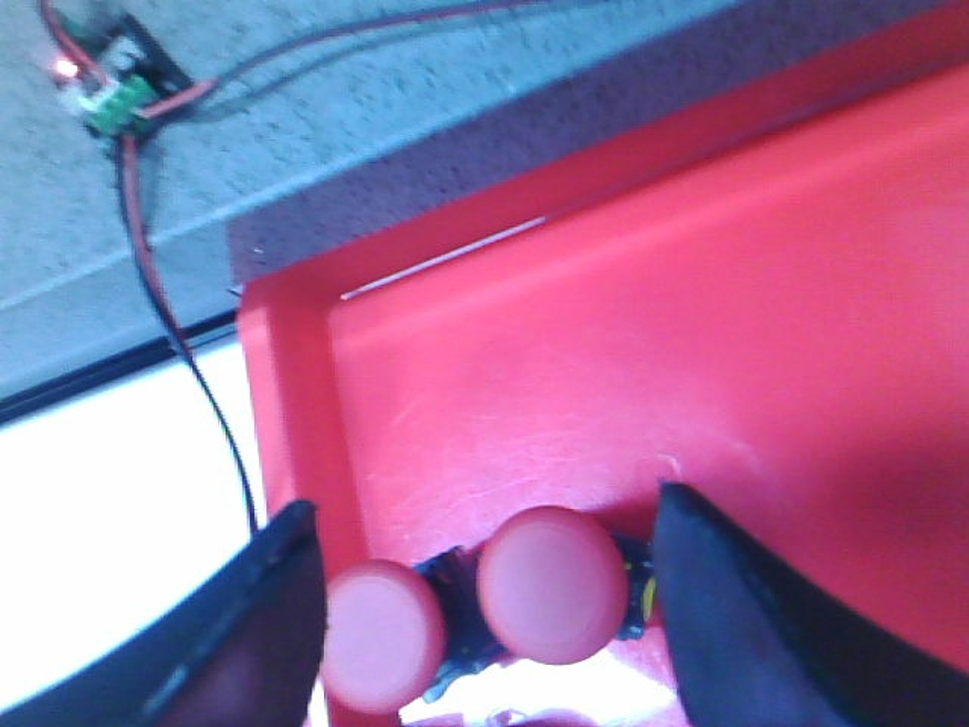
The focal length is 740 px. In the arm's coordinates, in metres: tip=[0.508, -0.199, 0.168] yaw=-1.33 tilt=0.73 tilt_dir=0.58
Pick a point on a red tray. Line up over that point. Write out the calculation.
Red tray: pixel (742, 326)
Where the gripper would land: (581, 565)
Error right in the image ≈ 0.047 m
Error up in the image ≈ 0.080 m
Image right, in the arm's axes = (cos(yaw), sin(yaw)) = (cos(-1.33), sin(-1.33)) = (0.238, -0.971)
Image up, in the arm's axes = (-sin(yaw), cos(yaw)) = (0.971, 0.238)
Move = error right × image right + error up × image up = 0.047 × (0.238, -0.971) + 0.080 × (0.971, 0.238) = (0.089, -0.027) m
Target = tip + move = (0.508, -0.199) + (0.089, -0.027) = (0.597, -0.226) m
Length of the move = √(0.089² + (-0.027)²) = 0.093 m
Lined up before moving (within 0.02 m)? 0.093 ≥ 0.02, so no
